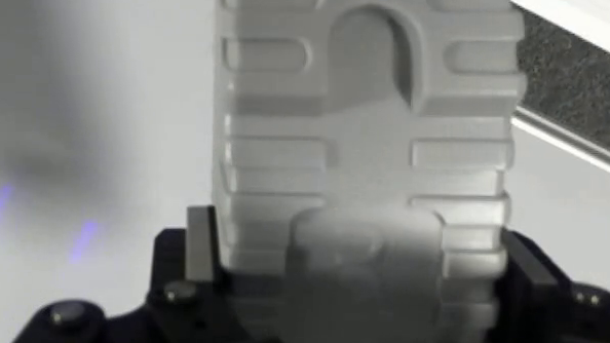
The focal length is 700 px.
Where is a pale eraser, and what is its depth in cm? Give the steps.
Position in the image: (367, 134)
Edges: (213, 168), (506, 171)
Size in pixels = √((506 - 213)² + (171 - 168)²) = 293 px
Actual size ≈ 5.6 cm
Distance from the camera = focal length × actual size / size in pixels = 700 × 5.6 / 293 = 13.4 cm
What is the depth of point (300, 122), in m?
0.13
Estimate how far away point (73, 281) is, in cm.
38.6
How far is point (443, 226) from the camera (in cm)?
13.7
